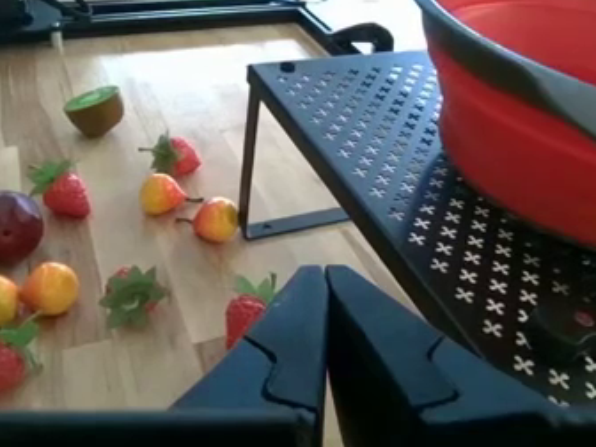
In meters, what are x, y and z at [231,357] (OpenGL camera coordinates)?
(-0.008, -0.016, -0.070)

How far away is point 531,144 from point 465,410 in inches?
6.67

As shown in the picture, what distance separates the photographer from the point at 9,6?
620 mm

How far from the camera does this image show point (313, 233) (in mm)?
439

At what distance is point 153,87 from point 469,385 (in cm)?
57.4

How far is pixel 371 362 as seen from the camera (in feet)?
0.242

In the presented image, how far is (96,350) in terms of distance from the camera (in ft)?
1.109

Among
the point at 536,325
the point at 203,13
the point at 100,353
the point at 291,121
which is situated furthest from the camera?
the point at 203,13

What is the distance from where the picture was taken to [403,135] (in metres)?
0.300

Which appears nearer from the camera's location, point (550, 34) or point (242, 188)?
point (550, 34)

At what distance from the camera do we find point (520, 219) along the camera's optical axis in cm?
23.9

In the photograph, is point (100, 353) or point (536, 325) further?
point (100, 353)

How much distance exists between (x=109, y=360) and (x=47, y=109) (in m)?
0.307

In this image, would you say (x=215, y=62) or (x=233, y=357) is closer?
(x=233, y=357)

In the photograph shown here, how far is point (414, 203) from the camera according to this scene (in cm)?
25.5

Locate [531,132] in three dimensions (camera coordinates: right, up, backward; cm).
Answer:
(8.1, 3.2, -20.3)

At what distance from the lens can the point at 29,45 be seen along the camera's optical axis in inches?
24.99

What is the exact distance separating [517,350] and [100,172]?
1.207ft

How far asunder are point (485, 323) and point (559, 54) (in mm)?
191

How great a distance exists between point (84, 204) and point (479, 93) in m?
0.308

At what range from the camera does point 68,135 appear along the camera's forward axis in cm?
50.6

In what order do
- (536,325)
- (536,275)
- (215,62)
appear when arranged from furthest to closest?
(215,62)
(536,275)
(536,325)

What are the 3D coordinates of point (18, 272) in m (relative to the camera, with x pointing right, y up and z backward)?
(-0.185, -0.032, -0.376)
